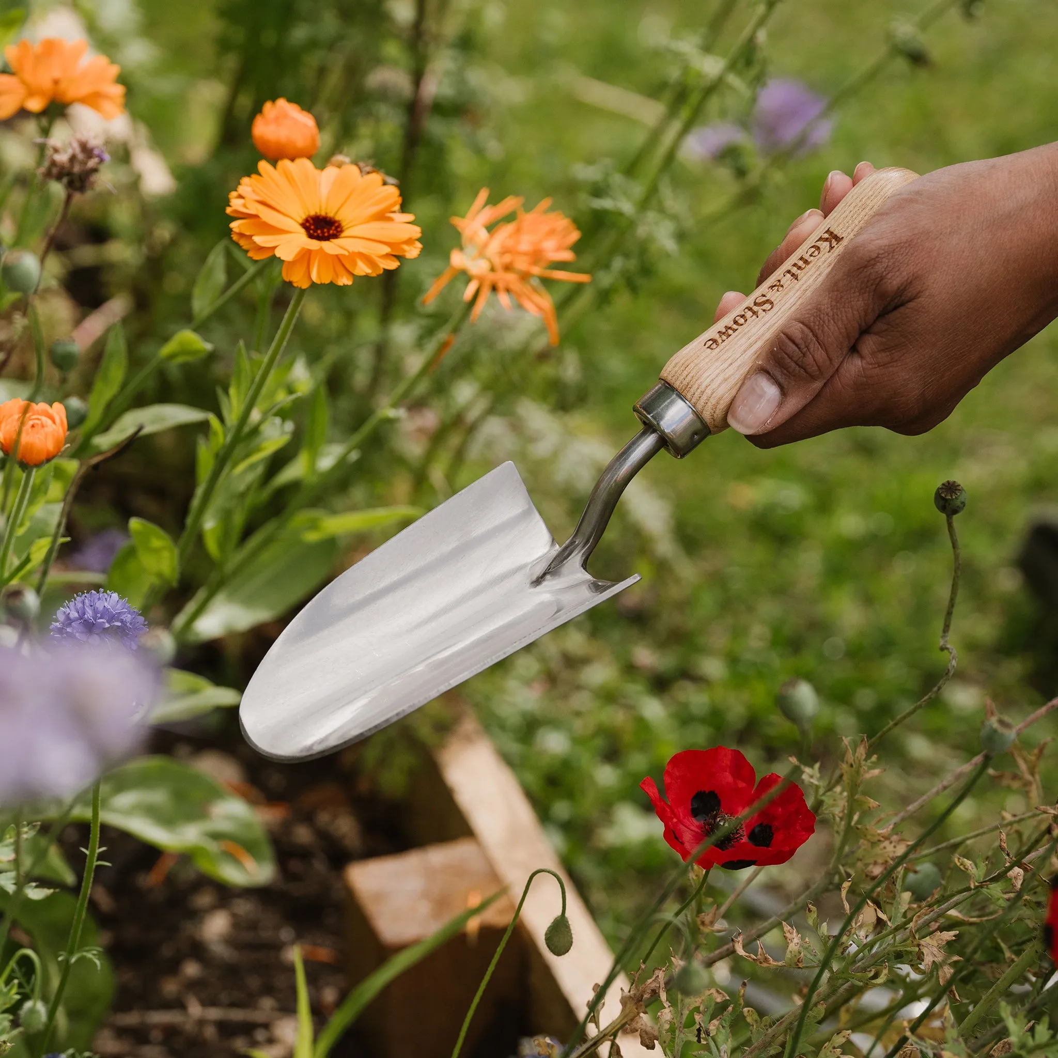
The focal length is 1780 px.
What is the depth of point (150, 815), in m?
0.687
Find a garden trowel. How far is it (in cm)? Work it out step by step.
Location: (504, 545)
Opposite edges: (261, 751), (912, 174)
Size in pixels = √((912 − 261)² + (751 − 174)²) = 870 px
Physical size ≈ 28.7 cm
Depth = focal length × physical size ÷ size in pixels = 1780 × 28.7 ÷ 870 = 58.7 cm
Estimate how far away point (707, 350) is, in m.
0.581
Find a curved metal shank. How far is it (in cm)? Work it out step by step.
Location: (626, 465)
Opposite edges: (538, 583), (684, 399)
Size in pixels = √((684 − 538)² + (583 − 399)²) = 235 px
Physical size ≈ 7.8 cm
Depth = focal length × physical size ÷ size in pixels = 1780 × 7.8 ÷ 235 = 59.1 cm
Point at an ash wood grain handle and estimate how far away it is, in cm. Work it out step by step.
Location: (772, 306)
Opposite edges: (687, 399), (896, 168)
Size in pixels = √((896 − 687)² + (399 − 168)²) = 312 px
Physical size ≈ 10.2 cm
Depth = focal length × physical size ÷ size in pixels = 1780 × 10.2 ÷ 312 = 58.2 cm
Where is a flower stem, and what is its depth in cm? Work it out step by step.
Location: (236, 431)
Opposite edges: (179, 566), (301, 289)
Size in pixels = √((301 − 179)² + (566 − 289)²) = 303 px
Physical size ≈ 10.1 cm
Depth = focal length × physical size ÷ size in pixels = 1780 × 10.1 ÷ 303 = 59.3 cm
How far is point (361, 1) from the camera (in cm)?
80.3
